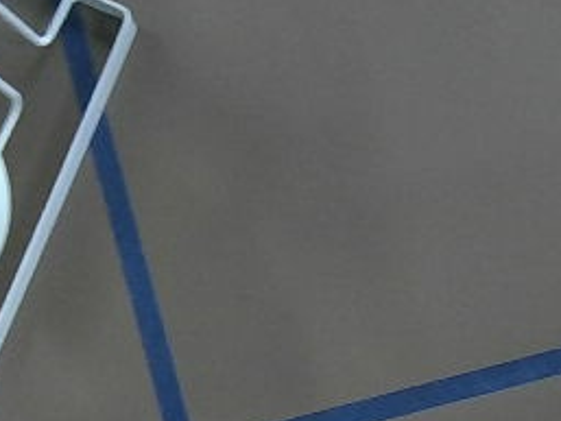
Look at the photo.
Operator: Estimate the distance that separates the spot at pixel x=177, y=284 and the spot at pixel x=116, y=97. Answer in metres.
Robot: About 0.080 m, straight-line.
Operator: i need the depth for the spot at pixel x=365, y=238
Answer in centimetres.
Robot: It's roughly 40.1 cm from the lens.
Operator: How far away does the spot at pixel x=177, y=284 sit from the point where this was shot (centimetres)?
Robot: Looks like 40.0 cm.
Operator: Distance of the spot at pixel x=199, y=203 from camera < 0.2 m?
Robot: no
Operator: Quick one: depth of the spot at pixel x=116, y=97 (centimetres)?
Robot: Depth: 41.3 cm.
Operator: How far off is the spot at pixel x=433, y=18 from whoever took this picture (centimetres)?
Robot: Somewhere near 41.5 cm.
